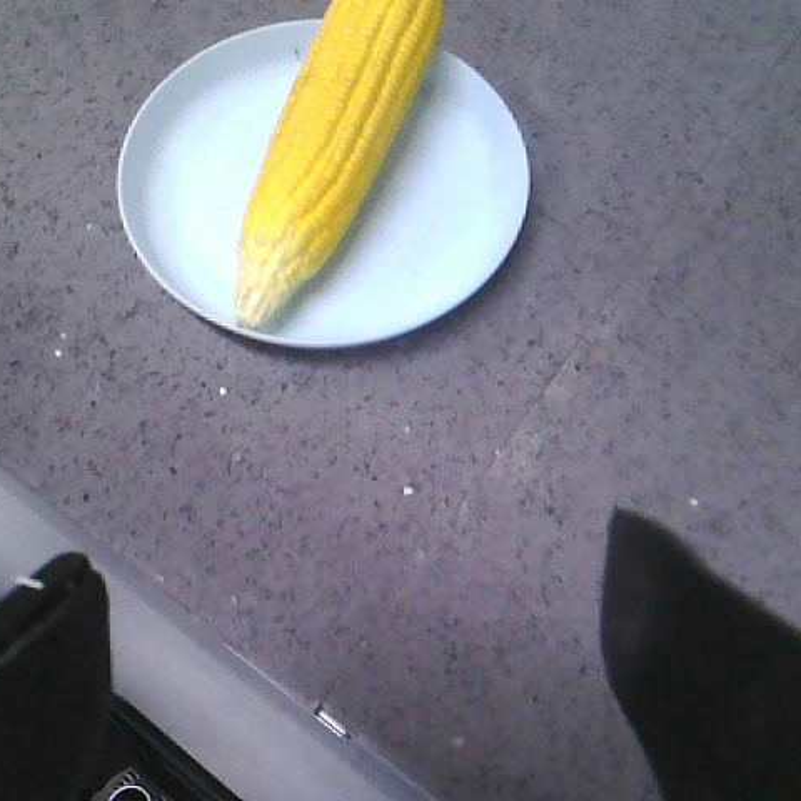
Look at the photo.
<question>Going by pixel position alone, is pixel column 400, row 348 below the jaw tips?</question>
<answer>No.</answer>
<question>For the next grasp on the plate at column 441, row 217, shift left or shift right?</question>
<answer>Right.</answer>
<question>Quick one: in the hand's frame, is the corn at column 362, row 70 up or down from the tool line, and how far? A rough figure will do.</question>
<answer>7 cm up.</answer>
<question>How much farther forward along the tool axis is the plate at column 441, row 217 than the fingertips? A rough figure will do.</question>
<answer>Approx. 29 cm.</answer>
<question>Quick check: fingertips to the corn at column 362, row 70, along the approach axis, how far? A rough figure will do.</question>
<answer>Approx. 28 cm.</answer>
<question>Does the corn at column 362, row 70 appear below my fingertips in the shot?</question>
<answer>No.</answer>
